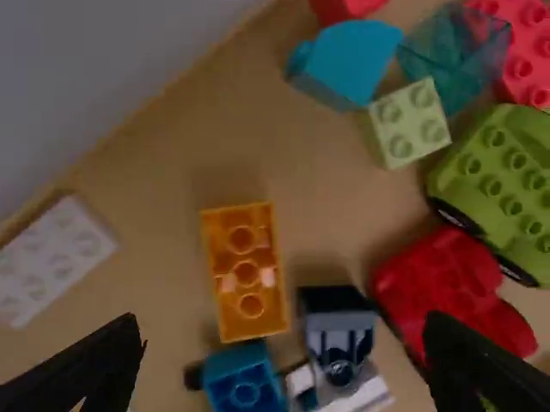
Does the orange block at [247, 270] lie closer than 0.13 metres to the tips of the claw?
yes

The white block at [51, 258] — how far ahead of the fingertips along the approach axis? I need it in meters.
0.059 metres

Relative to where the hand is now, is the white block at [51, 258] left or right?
left

